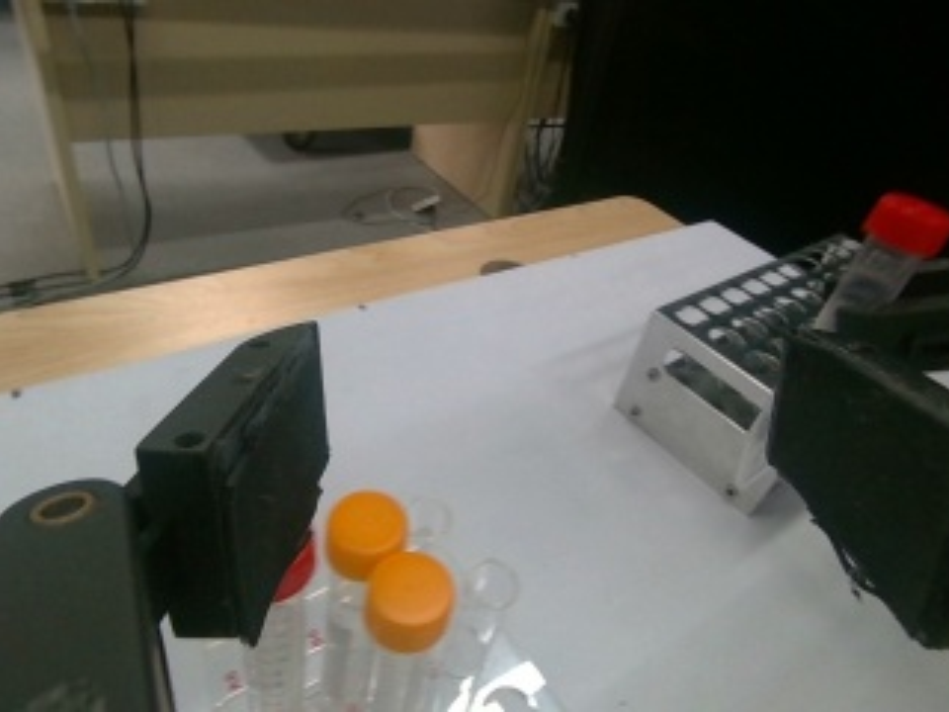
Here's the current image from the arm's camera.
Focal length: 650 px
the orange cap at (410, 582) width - 0.019 meters
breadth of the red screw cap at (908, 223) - 0.015 meters
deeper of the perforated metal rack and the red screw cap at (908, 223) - the perforated metal rack
